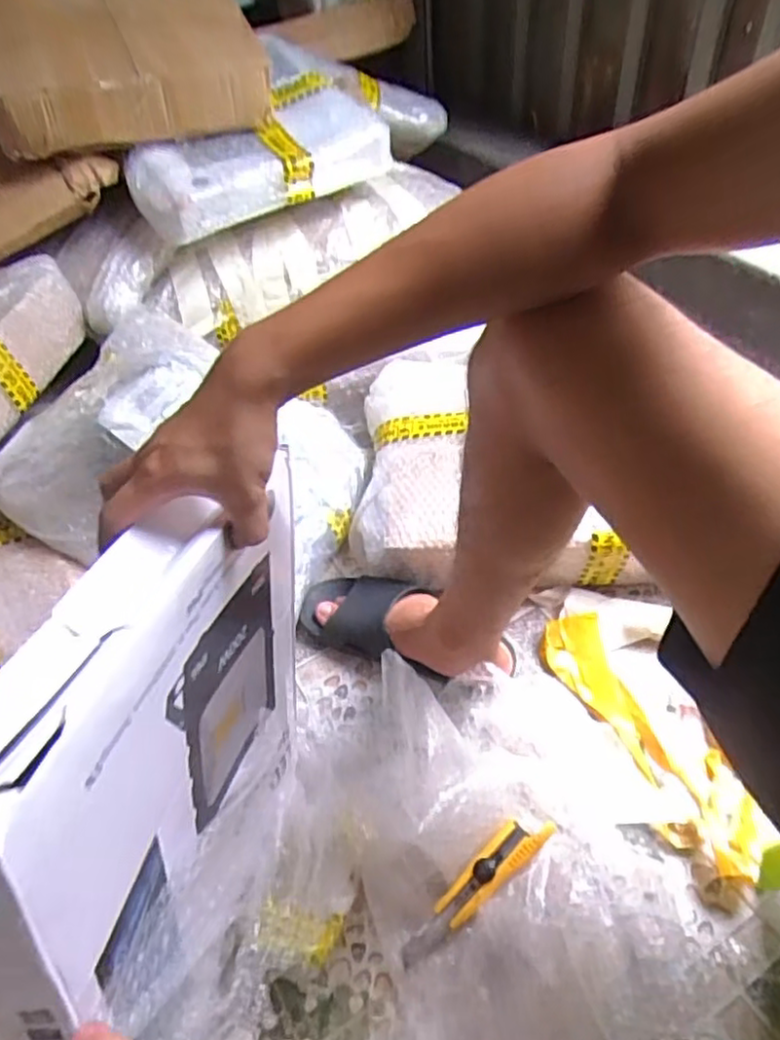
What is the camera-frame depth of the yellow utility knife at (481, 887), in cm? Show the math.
Edge pixels: (527, 830), (406, 969)
Actual size across the view ≈ 16.5 cm
Apparent size = √((527 - 406)² + (969 - 830)²) = 184 px
Focal length ≈ 670 px
Distance from the camera = focal length · actual size / apparent size = 670 · 16.5 / 184 = 60.1 cm
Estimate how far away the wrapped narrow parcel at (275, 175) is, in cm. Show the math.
Edge pixels: (135, 205), (386, 123)
Actual size across the view ≈ 38.6 cm
Apparent size = √((386 - 135)² + (205 - 123)²) = 264 px
Distance from the camera = focal length · actual size / apparent size = 670 · 38.6 / 264 = 98.0 cm
